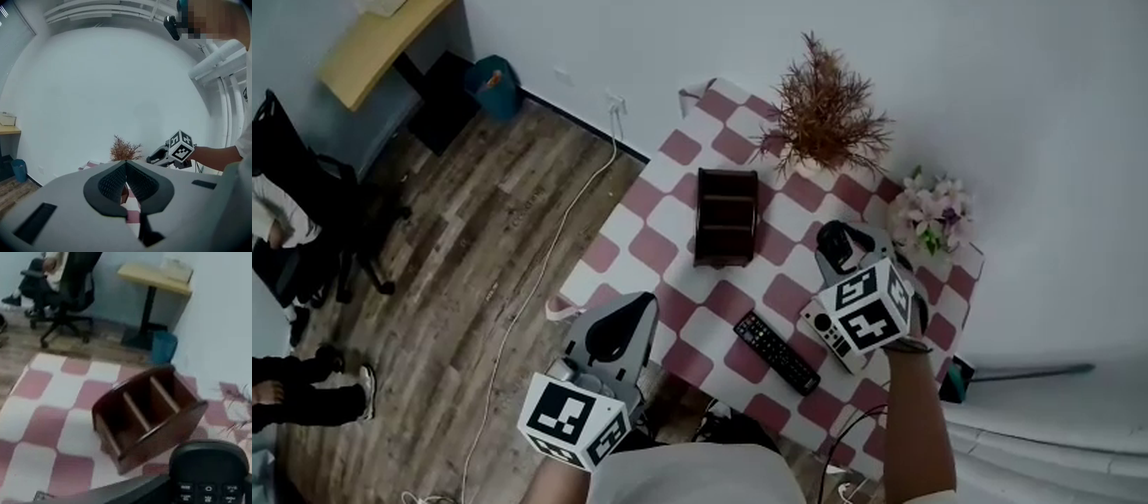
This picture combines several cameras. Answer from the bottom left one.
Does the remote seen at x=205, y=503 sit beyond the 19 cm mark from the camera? no
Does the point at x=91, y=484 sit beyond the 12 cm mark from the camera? yes
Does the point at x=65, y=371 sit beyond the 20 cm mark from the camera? yes
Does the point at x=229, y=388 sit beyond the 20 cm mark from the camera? yes
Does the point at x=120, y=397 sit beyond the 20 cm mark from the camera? yes
